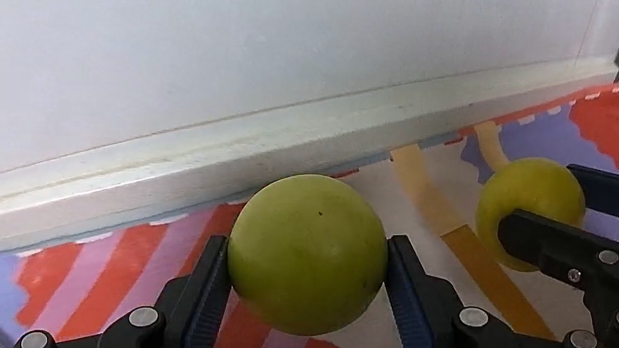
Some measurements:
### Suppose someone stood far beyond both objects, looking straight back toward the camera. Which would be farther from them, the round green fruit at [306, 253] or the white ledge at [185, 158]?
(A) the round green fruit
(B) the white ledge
A

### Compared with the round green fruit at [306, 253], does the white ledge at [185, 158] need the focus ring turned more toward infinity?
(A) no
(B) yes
B

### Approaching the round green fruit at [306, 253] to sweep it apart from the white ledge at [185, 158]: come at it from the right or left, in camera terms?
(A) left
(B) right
A

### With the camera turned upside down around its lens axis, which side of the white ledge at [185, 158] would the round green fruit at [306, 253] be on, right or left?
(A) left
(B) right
A

